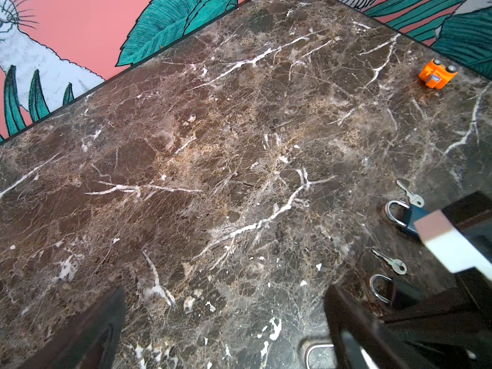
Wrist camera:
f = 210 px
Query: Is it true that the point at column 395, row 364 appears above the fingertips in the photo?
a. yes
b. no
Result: b
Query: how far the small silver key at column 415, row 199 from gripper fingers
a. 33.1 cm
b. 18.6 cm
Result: a
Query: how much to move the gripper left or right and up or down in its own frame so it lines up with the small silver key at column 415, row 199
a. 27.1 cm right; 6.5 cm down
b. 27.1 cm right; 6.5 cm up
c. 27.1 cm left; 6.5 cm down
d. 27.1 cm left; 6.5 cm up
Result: a
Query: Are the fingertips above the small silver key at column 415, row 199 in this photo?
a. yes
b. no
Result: b
